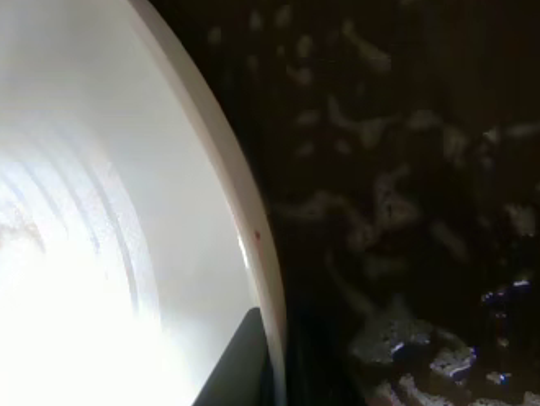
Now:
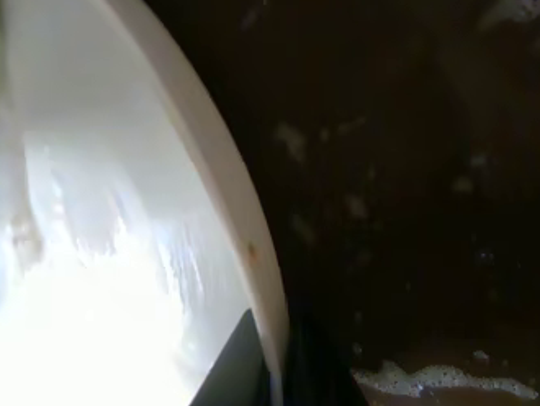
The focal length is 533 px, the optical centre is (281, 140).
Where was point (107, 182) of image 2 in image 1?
[200, 167]
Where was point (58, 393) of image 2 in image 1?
[103, 392]
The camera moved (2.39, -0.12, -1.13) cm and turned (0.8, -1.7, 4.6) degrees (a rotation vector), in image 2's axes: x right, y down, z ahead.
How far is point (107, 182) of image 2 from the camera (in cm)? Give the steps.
Same point in image 1: (200, 167)
Lens distortion: small
Corrected for the turn = (200, 167) rotated by (-0.8, 1.7, -4.6) degrees = (219, 180)
Disparity in x = 219 − 107 = 112 px
Pixels from centre = 219 − 281 = -62 px
Depth = (focal length × move right − pixels from centre × move ahead) / disparity = (533 × 2.39 − (-62) × (-1.13)) / 112 = (1273.87 − 70.06) / 112 = 1203.81 / 112 = 10.7 cm
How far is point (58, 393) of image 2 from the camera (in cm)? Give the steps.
Same point in image 1: (103, 392)
Lens distortion: small
Corrected for the turn = (103, 392) rotated by (-0.8, 1.7, -4.6) degrees = (140, 412)
Disparity in x = 140 − 58 = 82 px
Pixels from centre = 140 − 281 = -141 px
Depth = (focal length × move right − pixels from centre × move ahead) / disparity = (533 × 2.39 − (-141) × (-1.13)) / 82 = (1273.87 − 159.33) / 82 = 1114.54 / 82 = 13.6 cm
